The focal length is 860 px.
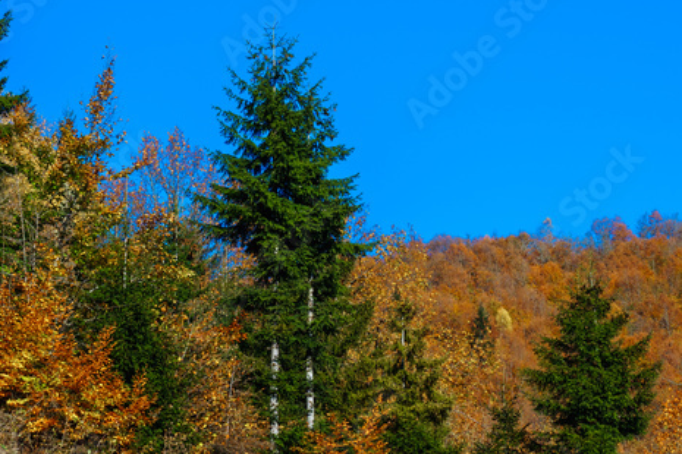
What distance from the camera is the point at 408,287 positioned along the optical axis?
47.2m

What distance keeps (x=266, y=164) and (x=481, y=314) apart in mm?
40089

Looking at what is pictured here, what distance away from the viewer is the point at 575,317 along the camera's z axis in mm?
26947

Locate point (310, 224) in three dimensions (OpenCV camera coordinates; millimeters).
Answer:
(-880, -34, 25689)

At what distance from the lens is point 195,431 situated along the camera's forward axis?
20796 mm

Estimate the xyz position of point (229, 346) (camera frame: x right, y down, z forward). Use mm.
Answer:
(-3184, 3478, 24907)

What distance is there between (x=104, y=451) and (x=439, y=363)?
11.9 metres

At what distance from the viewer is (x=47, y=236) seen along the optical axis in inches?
958

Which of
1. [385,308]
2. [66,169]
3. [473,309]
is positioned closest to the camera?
[66,169]

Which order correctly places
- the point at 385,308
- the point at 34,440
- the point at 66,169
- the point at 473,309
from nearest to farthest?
1. the point at 34,440
2. the point at 66,169
3. the point at 385,308
4. the point at 473,309

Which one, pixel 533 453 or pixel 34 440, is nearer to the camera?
pixel 34 440

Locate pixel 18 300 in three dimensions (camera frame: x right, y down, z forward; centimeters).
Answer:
(-739, 174, 2021)

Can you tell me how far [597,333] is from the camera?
87.5ft

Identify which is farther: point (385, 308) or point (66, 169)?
point (385, 308)

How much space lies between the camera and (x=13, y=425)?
18187mm

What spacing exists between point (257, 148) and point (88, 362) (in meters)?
9.62

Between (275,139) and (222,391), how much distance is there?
770 cm

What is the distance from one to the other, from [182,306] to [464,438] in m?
15.1

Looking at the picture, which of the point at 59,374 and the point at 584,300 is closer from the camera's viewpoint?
the point at 59,374

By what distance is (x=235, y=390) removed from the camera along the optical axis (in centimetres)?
2795

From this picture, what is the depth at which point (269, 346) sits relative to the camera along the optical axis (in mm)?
25261

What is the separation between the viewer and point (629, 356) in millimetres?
26726

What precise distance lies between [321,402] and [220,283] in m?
5.49
